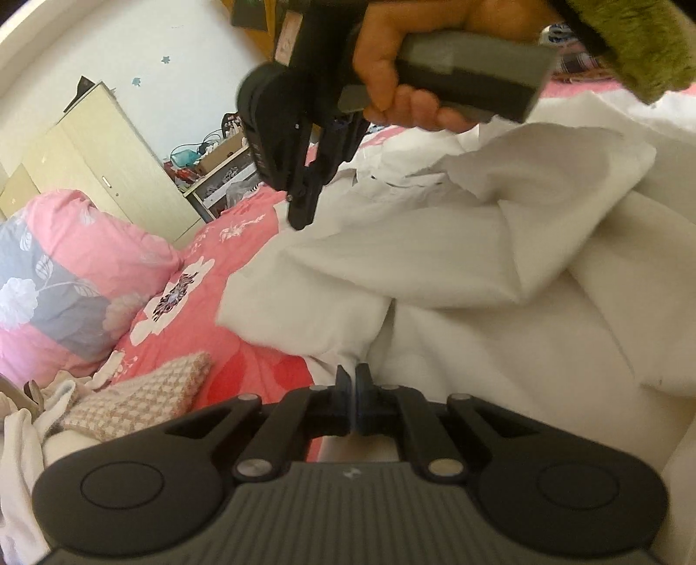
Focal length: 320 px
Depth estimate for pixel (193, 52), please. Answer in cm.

Pixel (193, 52) sits about 167.2 cm away.

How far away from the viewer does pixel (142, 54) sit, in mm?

Maybe 1507 mm.

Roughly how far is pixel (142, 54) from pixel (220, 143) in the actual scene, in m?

Estimated: 1.124 m.

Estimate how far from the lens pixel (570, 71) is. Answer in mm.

That's 305 mm.

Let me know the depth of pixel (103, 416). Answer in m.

The depth is 0.190 m.

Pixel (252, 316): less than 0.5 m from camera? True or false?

True.

